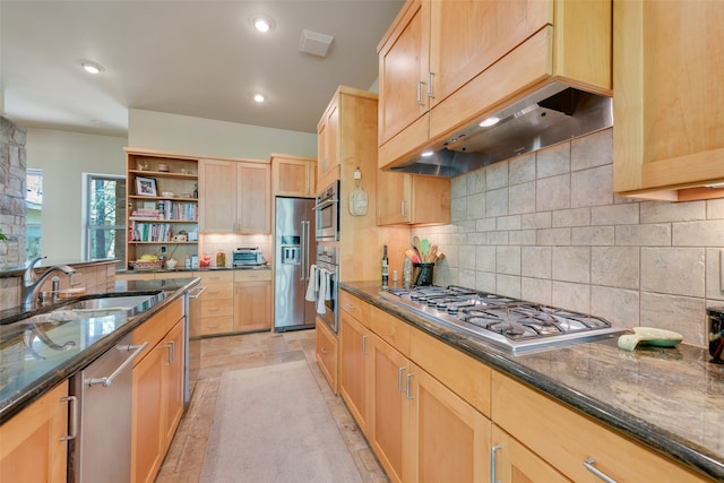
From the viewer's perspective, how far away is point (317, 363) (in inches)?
115

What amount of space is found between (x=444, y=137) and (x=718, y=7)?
0.78 metres

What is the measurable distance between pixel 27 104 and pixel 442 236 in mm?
5562

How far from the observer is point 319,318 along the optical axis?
2805 mm

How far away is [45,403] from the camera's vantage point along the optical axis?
27.6 inches

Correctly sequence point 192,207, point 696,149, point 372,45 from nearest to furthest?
point 696,149, point 372,45, point 192,207

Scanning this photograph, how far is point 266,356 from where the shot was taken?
3.15 meters

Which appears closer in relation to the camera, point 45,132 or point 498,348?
point 498,348

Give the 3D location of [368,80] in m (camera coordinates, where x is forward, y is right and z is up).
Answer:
(3.29, 0.07, 1.79)

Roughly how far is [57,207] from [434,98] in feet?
20.5

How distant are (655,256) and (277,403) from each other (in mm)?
2355

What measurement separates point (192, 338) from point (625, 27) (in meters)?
2.77

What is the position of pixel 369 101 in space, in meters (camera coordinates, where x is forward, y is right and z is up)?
(2.35, 0.06, 1.12)

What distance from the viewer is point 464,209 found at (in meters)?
1.91

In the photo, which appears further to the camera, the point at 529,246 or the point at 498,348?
the point at 529,246

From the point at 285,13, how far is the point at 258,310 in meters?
3.30

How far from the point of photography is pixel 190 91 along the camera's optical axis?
11.5ft

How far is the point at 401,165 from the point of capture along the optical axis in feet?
5.88

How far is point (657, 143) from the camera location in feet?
2.46

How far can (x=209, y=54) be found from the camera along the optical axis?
2838 mm

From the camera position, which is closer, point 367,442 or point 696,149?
point 696,149

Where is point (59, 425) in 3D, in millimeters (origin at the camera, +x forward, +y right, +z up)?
(756, -775, -472)

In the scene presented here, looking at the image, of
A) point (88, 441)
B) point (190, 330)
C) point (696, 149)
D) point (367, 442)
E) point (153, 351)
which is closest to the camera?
point (696, 149)
